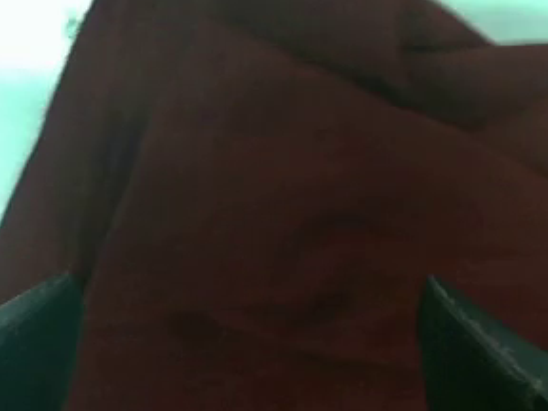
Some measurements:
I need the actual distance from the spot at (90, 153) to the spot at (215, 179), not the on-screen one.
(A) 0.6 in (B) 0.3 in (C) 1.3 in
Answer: (C)
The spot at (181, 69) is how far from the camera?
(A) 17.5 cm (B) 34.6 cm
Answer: (A)
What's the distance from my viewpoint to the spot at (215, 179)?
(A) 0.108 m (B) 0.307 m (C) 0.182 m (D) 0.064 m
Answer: (C)
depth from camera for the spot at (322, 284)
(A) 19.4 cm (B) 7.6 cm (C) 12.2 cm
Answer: (A)
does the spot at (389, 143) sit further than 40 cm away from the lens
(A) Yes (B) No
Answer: (B)
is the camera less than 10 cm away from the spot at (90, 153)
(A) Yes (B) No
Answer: (B)
